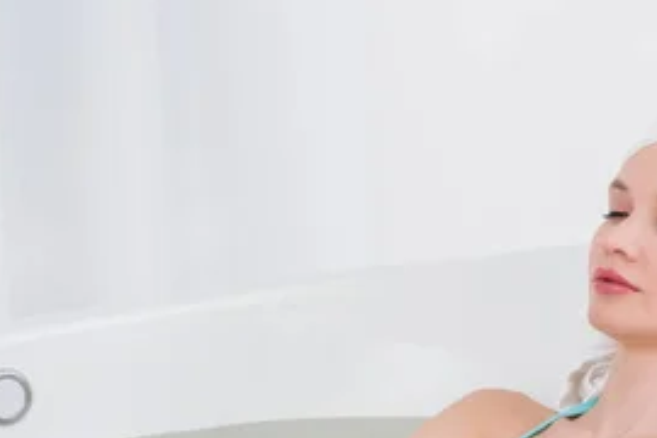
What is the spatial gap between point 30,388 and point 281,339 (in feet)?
0.97

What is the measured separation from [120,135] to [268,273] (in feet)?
1.13

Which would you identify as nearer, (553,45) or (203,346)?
(203,346)

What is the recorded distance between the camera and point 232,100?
2.48 metres

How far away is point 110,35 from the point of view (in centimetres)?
232

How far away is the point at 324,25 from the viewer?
256cm

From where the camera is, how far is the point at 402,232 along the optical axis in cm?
276

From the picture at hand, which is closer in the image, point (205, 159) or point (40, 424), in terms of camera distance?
point (40, 424)

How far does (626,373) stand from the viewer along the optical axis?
1.55m

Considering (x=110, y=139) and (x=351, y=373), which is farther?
(x=110, y=139)

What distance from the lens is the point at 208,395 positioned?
1.90 meters

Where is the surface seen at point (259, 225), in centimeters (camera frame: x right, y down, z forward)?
(-10, 1, 253)

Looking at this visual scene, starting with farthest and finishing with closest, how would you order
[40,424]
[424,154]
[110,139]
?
1. [424,154]
2. [110,139]
3. [40,424]

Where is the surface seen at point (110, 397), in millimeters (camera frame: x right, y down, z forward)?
(-232, 190, 1844)

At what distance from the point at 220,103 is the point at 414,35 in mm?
414

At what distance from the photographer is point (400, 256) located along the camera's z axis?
2.76m

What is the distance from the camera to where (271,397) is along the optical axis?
1.93 metres

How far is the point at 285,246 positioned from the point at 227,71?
28cm

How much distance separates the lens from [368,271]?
1.99m

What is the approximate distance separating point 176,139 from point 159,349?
0.62m

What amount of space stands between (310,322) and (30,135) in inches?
23.2

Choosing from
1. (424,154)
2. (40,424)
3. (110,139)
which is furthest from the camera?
(424,154)

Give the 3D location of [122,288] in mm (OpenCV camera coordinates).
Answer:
(-285, 96, 2407)
